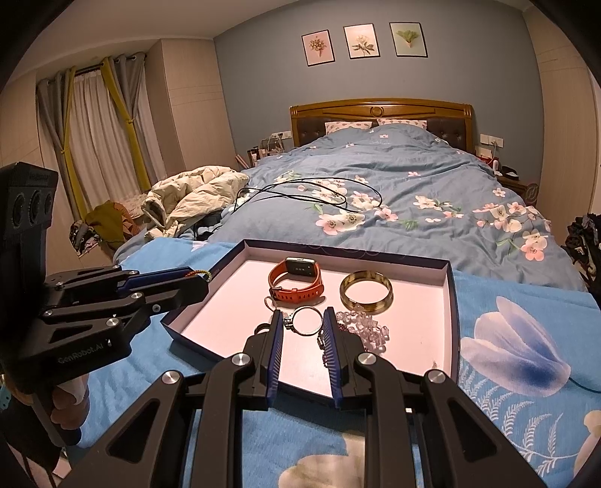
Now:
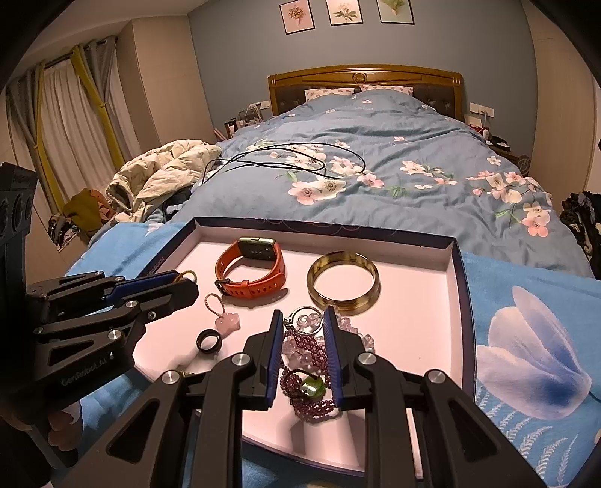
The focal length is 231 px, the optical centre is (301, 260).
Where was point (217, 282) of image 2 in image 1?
[271, 289]
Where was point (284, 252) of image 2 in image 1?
[321, 270]
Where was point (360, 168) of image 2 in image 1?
[377, 202]
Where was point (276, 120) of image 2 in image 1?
[298, 152]
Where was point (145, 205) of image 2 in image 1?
[177, 224]
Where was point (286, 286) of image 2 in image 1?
[323, 295]
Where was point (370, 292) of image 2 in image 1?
[386, 299]
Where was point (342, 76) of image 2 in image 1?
[360, 109]
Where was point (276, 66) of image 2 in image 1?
[298, 98]
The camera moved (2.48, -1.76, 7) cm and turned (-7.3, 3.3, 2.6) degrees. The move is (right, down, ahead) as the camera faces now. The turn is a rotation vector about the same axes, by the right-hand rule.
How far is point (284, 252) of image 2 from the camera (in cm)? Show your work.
In image 1: (321, 270)
Lens distortion: small
With the camera's turn undone = (321, 270) rotated by (7.3, -3.3, -2.6) degrees = (307, 240)
Parallax in x = 307 − 284 = 23 px
Pixels from centre = 307 − 301 = 6 px
Depth = (focal length × move right − pixels from centre × move ahead) / parallax = (231 × 2.48 − 6 × 7) / 23 = (572.88 − 42) / 23 = 530.88 / 23 = 23.1 cm
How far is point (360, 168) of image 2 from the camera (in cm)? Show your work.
In image 1: (377, 202)
Lens distortion: too large to triangulate
Depth by eye ≈ 65.8 cm
